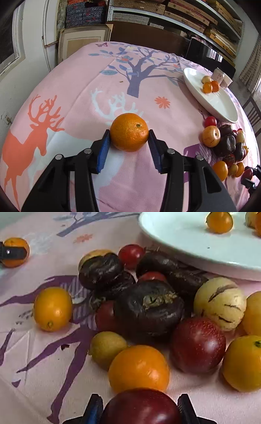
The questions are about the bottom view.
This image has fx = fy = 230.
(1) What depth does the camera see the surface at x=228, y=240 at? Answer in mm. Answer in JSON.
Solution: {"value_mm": 295}
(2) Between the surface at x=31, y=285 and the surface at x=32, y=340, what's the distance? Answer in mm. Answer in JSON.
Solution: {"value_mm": 97}
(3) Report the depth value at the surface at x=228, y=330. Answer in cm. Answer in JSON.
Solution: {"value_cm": 16}
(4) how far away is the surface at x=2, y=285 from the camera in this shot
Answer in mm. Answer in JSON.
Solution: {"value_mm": 281}
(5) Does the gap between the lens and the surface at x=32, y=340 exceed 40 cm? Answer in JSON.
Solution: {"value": false}
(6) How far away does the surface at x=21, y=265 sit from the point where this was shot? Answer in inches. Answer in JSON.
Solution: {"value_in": 12}
